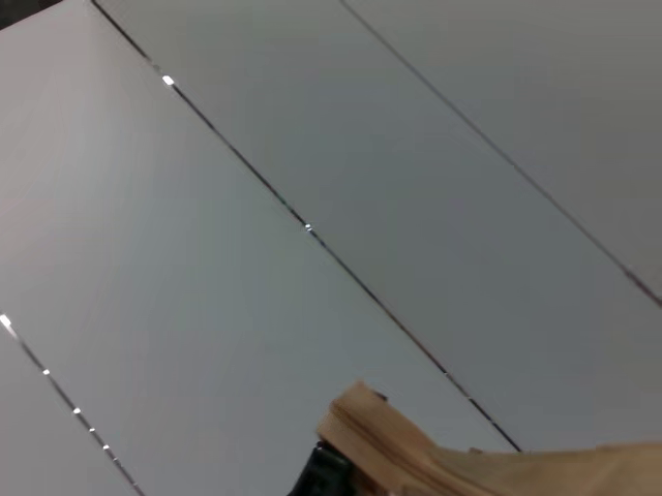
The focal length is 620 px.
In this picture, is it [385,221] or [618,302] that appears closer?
[618,302]

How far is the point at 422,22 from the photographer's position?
0.560m

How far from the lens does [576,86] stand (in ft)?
1.583

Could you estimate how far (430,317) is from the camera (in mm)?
847

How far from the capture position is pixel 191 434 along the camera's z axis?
80.7 cm

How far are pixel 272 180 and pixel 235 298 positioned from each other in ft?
0.619

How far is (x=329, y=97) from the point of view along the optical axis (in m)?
0.730

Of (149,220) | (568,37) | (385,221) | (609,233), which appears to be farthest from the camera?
(149,220)

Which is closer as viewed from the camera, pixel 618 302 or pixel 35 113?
pixel 618 302

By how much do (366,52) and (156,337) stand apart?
0.469m

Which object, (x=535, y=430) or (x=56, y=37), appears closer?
(x=535, y=430)

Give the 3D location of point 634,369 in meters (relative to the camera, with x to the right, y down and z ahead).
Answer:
(0.289, 0.117, 0.616)

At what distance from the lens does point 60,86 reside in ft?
3.187

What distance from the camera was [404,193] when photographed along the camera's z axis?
73.0 centimetres

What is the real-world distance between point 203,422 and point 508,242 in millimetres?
453

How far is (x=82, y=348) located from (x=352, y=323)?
1.194 ft

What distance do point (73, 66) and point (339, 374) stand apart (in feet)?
2.069

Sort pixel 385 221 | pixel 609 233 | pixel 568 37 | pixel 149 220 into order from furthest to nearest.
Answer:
pixel 149 220, pixel 385 221, pixel 609 233, pixel 568 37

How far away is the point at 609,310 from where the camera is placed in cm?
59.3

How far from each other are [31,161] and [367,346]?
55.4 cm

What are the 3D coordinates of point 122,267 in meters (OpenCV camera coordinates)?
(-0.301, 0.025, 0.877)

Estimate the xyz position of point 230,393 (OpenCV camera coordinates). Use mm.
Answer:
(-144, 192, 836)

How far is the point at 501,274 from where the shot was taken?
0.682 m
